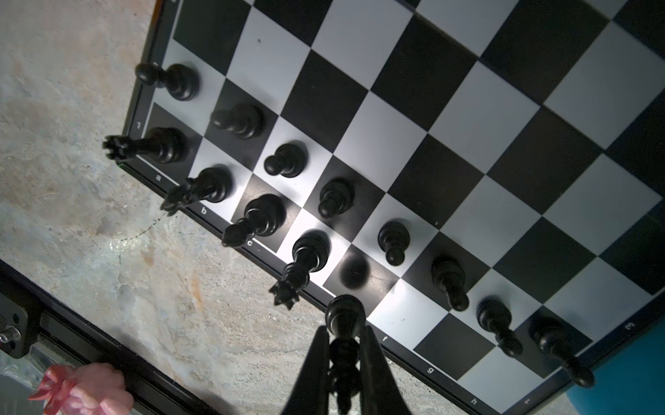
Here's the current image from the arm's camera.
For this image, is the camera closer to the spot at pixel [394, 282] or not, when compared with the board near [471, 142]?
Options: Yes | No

No

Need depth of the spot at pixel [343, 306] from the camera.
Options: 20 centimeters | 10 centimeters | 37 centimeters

10 centimeters

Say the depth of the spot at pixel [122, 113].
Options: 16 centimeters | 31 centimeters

16 centimeters

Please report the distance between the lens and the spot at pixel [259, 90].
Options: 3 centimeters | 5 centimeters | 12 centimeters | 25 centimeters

12 centimeters

